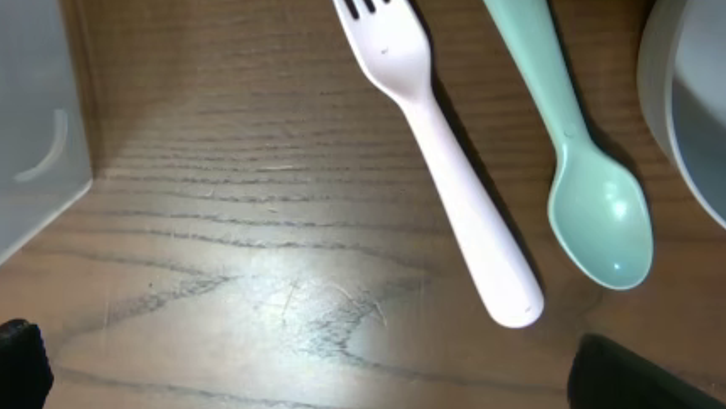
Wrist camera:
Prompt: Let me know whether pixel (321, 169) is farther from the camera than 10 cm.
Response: yep

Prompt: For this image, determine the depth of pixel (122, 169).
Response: 21.8 cm

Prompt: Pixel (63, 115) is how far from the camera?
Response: 20.4 cm

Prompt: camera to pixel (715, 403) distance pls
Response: 7.6 cm

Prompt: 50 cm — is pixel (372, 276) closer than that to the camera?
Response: yep

